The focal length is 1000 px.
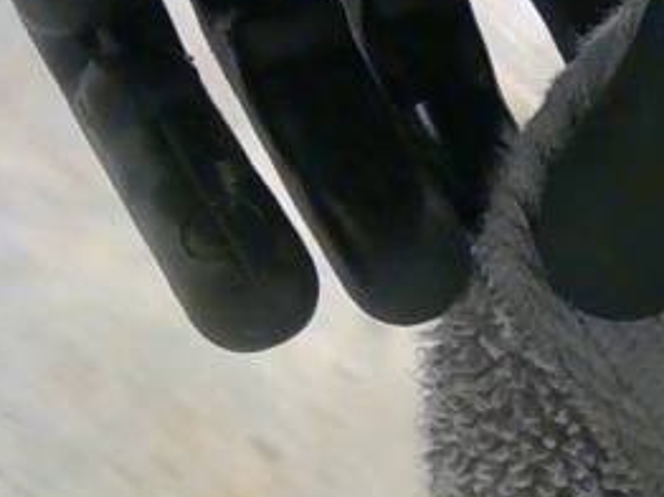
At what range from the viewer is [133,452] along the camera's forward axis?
2.119 ft

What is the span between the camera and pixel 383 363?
24.42 inches

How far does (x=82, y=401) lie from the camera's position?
68.0 centimetres

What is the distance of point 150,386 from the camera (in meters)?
0.668

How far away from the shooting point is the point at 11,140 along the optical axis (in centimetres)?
82.9

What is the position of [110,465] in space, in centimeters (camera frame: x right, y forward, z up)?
(-13.6, 64.7, -13.7)

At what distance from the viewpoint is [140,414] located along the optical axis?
65.9 cm

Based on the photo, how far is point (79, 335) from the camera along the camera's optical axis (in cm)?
70.9

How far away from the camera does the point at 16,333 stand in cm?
72.8

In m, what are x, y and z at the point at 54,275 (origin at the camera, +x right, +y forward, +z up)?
(-0.190, 0.745, -0.021)

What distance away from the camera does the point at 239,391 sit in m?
0.643
